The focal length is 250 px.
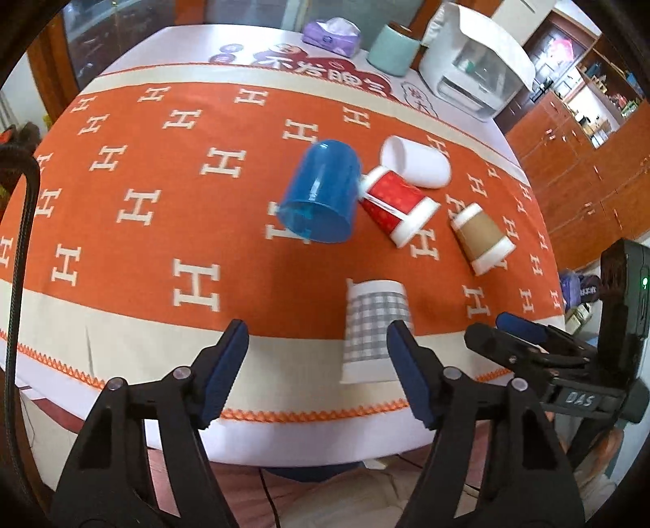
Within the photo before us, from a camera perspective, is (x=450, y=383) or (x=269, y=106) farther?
(x=269, y=106)

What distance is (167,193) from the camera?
24.3 centimetres

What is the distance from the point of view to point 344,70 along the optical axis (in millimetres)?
456

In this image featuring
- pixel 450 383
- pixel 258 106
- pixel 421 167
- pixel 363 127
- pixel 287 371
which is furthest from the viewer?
pixel 363 127

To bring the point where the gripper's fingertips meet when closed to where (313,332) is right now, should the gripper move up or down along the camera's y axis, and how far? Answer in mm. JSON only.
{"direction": "down", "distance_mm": 41}

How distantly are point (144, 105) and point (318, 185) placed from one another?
13.37 inches

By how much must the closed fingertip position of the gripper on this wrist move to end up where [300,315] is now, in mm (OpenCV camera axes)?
(-17, 24, 108)

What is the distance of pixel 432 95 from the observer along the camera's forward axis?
1.785 ft

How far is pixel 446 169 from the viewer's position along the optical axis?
32.1cm

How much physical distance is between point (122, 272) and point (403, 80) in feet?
2.41

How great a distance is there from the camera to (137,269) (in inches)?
8.08

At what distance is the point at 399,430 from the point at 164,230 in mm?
337

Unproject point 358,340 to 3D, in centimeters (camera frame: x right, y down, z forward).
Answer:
(3.3, 7.1, 19.6)

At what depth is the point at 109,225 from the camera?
209 mm

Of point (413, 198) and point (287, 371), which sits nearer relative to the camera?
point (287, 371)

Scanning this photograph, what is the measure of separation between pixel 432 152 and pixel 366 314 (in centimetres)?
25.5

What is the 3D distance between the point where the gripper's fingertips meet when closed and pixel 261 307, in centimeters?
11.5

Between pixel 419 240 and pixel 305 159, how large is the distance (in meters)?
0.18

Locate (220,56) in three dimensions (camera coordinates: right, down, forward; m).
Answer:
(-0.208, -0.423, 0.373)

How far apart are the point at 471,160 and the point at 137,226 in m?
0.61

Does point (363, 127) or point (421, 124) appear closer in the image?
point (363, 127)

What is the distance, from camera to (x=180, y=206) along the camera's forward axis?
24.3 centimetres

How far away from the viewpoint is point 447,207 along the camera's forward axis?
360 millimetres

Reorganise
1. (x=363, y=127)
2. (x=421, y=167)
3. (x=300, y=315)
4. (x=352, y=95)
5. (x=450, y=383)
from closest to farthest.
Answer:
(x=450, y=383), (x=300, y=315), (x=421, y=167), (x=363, y=127), (x=352, y=95)

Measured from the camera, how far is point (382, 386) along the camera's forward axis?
0.23m

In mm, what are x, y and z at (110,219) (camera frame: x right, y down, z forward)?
(-239, -41, 211)

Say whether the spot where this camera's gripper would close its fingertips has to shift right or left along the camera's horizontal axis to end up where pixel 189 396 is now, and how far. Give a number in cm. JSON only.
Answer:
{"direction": "left", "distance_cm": 4.5}
